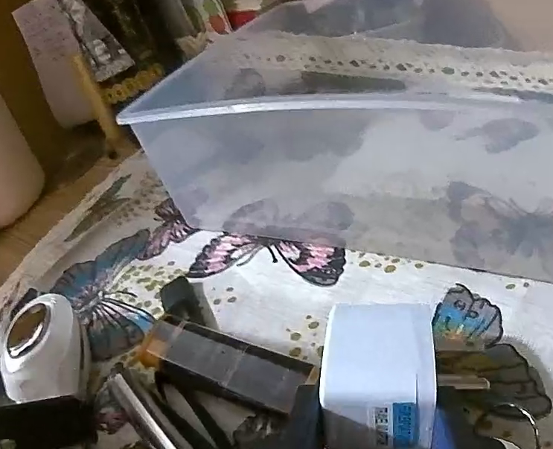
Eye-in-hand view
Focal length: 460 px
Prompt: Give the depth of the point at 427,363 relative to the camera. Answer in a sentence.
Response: Along the camera's viewing axis, the point at 427,363 is 10.3 centimetres out.

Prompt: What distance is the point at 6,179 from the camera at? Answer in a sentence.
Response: The depth of the point at 6,179 is 37.9 centimetres.

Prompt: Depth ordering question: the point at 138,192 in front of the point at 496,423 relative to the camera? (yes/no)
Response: no

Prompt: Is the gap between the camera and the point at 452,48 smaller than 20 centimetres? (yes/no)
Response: no

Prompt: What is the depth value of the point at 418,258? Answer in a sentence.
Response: The depth of the point at 418,258 is 17.6 centimetres.

